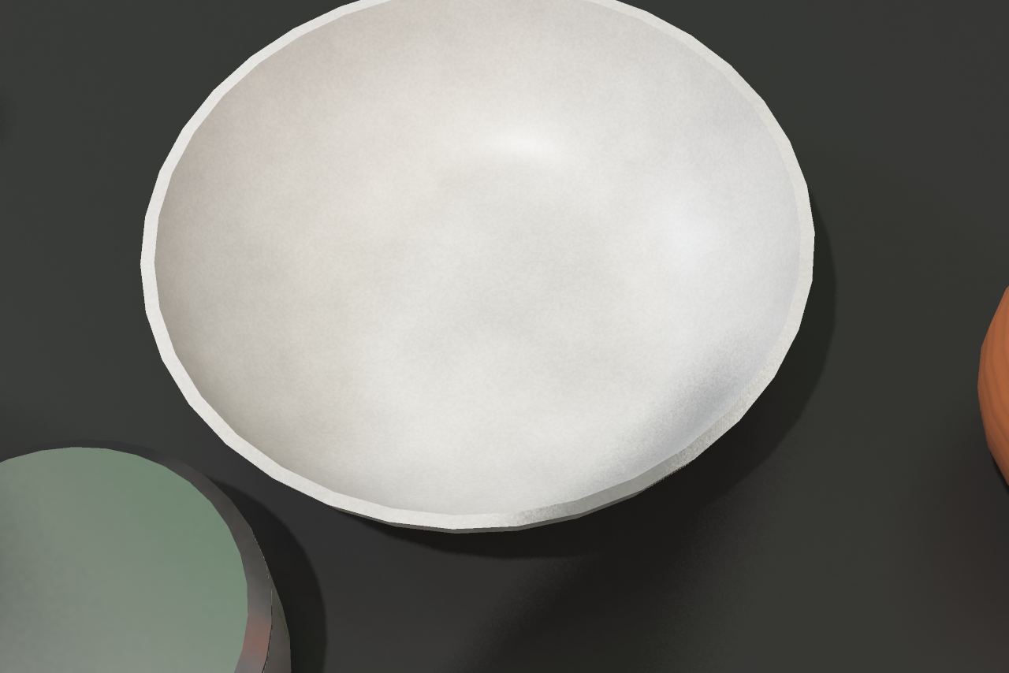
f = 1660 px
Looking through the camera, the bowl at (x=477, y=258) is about 0.402 metres away.
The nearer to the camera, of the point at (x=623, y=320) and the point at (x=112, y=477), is the point at (x=112, y=477).
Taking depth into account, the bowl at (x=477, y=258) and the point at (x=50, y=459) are 0.115 metres apart.
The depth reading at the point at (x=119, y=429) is 0.384 metres.
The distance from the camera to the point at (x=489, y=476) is 0.365 metres.
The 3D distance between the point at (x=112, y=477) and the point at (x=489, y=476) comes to 0.081 metres.
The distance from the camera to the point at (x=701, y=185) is 0.395 metres.
